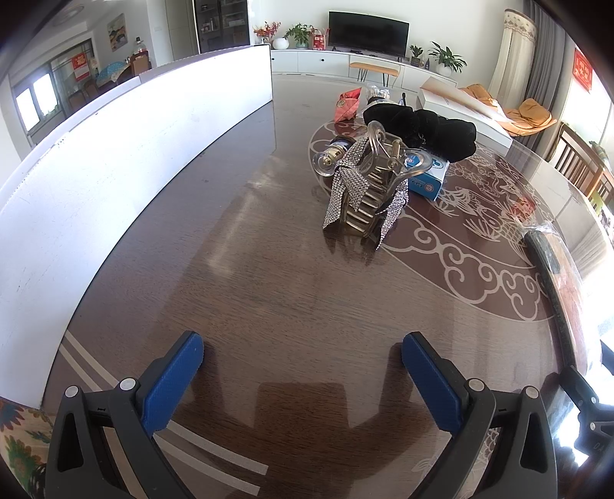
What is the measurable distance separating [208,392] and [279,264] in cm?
8.3

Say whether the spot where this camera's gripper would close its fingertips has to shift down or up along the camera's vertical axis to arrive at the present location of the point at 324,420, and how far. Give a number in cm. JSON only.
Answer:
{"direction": "down", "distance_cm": 3.7}

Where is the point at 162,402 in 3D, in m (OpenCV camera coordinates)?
(-0.049, 0.048, 0.063)

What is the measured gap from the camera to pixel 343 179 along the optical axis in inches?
5.61

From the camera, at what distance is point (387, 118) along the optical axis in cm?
15.6

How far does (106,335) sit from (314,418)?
0.137 m

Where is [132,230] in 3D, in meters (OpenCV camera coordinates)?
(-0.141, -0.031, 0.160)

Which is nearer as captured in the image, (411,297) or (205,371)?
(205,371)

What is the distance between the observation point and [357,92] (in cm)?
27.4

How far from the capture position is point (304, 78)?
1.379 ft

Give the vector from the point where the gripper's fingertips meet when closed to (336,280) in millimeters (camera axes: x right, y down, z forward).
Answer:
(21, -27, 5)

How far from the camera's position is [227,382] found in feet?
0.340

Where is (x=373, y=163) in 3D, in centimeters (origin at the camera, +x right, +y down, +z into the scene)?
(4.3, -6.0, 12.3)

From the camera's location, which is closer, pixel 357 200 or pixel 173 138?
pixel 357 200

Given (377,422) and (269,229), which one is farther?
(269,229)

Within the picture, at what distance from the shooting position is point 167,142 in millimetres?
166

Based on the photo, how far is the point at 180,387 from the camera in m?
0.080

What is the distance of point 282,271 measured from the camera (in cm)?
13.8

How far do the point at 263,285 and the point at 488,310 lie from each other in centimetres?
14.9

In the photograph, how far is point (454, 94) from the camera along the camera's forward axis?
31.7cm

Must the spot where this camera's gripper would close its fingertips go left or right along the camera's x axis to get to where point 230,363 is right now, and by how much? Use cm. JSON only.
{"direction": "left", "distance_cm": 3.5}

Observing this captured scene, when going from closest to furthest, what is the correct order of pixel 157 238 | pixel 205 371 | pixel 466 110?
pixel 205 371, pixel 157 238, pixel 466 110

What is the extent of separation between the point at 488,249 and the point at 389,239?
9.4 centimetres

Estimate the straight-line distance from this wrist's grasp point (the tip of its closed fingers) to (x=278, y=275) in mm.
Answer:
33

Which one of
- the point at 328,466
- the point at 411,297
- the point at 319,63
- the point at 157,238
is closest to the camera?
the point at 328,466

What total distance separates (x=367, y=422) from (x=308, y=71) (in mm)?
3033

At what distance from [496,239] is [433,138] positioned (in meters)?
0.105
